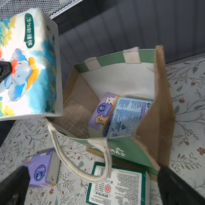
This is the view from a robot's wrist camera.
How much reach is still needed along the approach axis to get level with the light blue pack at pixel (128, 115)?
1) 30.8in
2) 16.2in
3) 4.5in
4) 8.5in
4) 8.5in
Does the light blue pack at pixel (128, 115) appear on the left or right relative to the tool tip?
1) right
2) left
1) right
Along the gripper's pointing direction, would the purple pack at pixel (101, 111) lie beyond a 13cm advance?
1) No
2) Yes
2) Yes
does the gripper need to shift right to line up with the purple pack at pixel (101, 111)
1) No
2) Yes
2) Yes
